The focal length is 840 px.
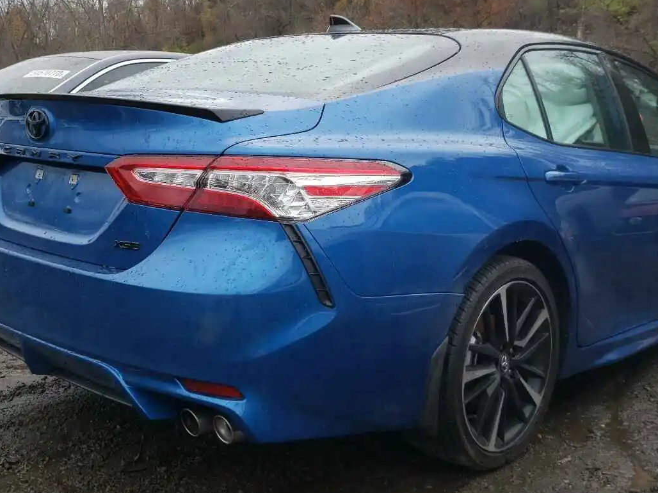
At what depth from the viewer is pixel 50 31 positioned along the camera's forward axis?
3882 cm

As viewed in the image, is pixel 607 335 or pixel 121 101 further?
pixel 607 335

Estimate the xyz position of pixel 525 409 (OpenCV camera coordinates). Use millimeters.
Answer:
(710, 590, 3014)

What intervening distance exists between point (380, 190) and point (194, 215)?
52 cm

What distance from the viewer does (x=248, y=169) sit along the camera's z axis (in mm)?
2288

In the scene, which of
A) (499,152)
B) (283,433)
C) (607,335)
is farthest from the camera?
(607,335)

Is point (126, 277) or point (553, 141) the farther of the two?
point (553, 141)

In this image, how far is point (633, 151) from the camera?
11.7 feet

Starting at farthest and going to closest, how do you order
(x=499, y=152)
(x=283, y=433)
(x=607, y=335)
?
(x=607, y=335) → (x=499, y=152) → (x=283, y=433)

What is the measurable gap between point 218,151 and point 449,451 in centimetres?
124

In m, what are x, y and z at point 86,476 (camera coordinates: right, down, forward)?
(-0.82, 0.78, 2.92)

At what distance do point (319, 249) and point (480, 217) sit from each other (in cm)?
63

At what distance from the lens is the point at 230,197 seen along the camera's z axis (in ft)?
7.48

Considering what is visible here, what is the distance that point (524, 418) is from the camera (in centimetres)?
301

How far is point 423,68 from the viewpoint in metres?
2.86

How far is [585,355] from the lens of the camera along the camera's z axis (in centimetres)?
328

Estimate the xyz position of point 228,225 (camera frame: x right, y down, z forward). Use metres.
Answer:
(-0.27, -0.06, 2.28)

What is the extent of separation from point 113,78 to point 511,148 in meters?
3.90

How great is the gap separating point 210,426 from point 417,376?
620 millimetres

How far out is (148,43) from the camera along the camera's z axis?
43176mm

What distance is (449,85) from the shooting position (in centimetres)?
281

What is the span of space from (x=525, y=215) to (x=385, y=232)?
662 millimetres

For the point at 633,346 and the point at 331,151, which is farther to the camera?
the point at 633,346
